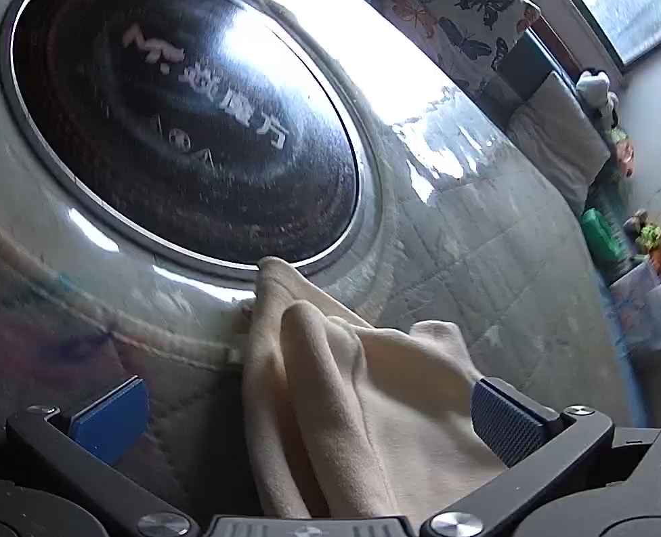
What's the depth of the spot at (x=561, y=334) in this frame in inches? Just the number.
18.8
What's the depth of the spot at (x=555, y=210) in this frame in inches? Just the number.
27.6
What's the depth of the spot at (x=330, y=68) in this frame in inches? Just the number.
15.1
What's the depth of the spot at (x=330, y=469) in this frame in inches? Just the number.
6.1
What's the depth of the spot at (x=240, y=72) in this frame in inches? Just the number.
11.8
What's the depth of the spot at (x=294, y=341) in this frame in inches? Just the number.
7.3
Taking 6 inches as the threshold, is the spot at (x=212, y=257) beyond it from the camera?
yes
